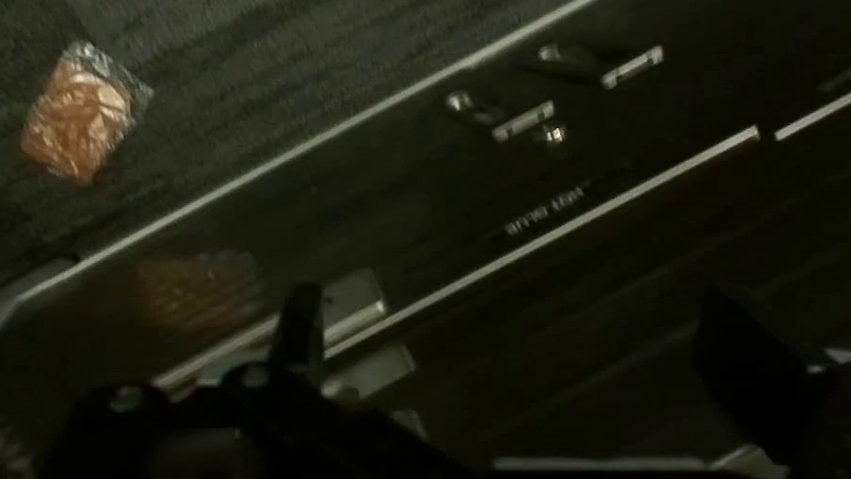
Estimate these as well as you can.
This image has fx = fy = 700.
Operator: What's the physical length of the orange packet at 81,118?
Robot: 192 mm end to end.
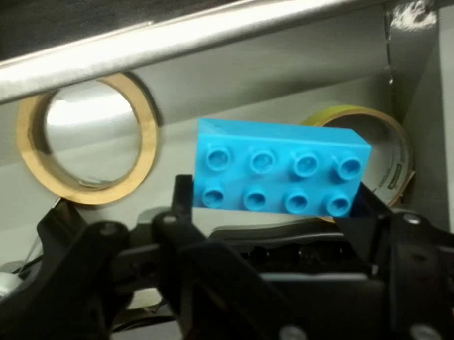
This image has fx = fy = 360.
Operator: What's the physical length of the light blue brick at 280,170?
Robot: 67 mm end to end.
